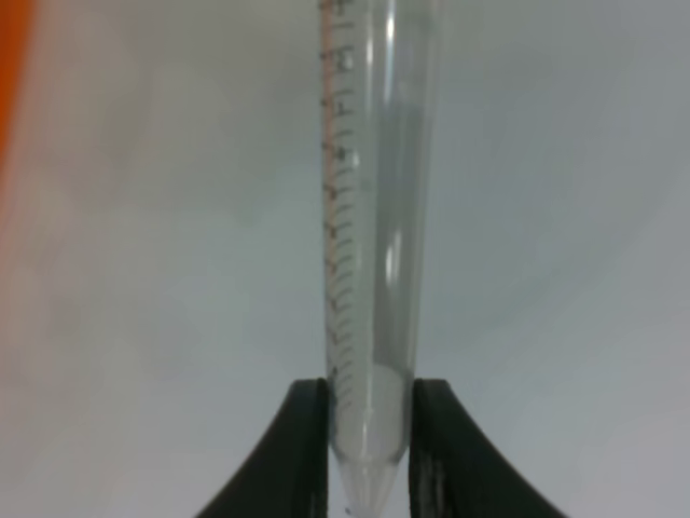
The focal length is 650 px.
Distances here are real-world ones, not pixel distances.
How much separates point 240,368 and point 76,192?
0.291ft

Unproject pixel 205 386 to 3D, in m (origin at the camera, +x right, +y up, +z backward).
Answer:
(-0.055, -0.049, -0.253)

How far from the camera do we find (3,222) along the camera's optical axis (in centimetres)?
24.2

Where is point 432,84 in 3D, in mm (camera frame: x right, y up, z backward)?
(30, 62, -232)

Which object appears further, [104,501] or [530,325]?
[530,325]

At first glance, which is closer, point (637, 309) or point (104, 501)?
point (104, 501)

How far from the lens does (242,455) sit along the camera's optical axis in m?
0.258

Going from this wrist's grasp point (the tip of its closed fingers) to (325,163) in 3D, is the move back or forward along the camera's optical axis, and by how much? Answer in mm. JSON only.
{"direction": "forward", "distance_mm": 120}

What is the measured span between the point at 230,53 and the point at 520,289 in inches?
5.40

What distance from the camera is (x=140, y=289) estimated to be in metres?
0.247

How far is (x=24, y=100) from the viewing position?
23.4 cm

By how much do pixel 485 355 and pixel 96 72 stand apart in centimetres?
17.6

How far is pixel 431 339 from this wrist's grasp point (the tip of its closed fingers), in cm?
13.5

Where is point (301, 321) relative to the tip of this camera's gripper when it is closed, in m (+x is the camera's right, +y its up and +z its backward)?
(-0.020, 0.007, -0.130)

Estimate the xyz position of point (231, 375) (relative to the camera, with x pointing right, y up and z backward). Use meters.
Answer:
(-0.045, -0.044, -0.253)

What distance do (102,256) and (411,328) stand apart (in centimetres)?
11.8

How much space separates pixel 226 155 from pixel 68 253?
6.9cm

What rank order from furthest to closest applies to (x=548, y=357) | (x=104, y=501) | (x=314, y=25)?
(x=548, y=357)
(x=314, y=25)
(x=104, y=501)

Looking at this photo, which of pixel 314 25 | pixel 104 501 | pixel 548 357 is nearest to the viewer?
pixel 104 501

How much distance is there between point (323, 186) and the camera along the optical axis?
24.1cm

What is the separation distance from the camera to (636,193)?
0.245 metres

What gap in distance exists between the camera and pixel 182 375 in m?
0.252

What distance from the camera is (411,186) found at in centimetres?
23.8

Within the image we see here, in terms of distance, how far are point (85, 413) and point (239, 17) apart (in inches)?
6.24

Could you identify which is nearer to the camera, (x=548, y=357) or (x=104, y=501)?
(x=104, y=501)

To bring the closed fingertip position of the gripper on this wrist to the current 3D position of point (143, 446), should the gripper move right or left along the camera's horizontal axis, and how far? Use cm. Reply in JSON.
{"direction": "left", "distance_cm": 3.3}

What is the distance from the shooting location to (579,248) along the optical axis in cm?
24.8
